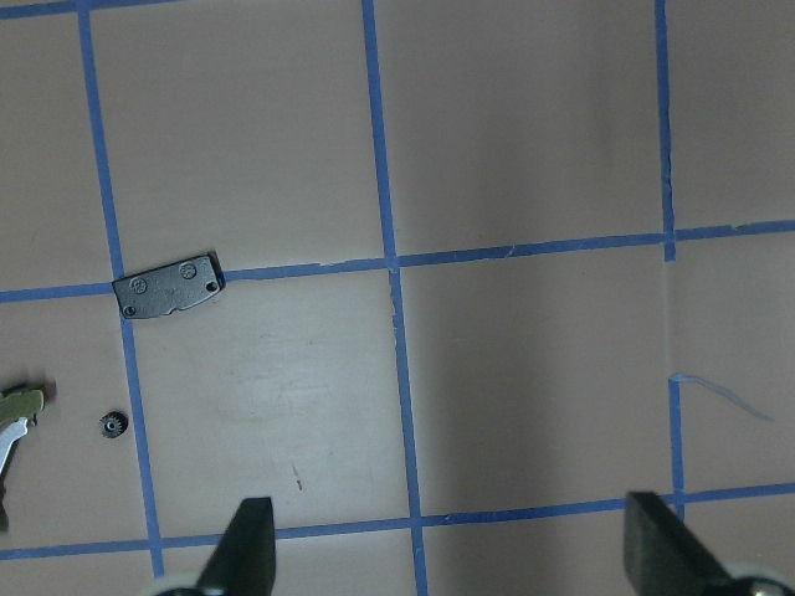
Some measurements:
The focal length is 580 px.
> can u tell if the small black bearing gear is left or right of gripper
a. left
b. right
a.
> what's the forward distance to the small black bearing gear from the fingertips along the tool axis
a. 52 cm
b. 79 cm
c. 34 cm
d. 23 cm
c.
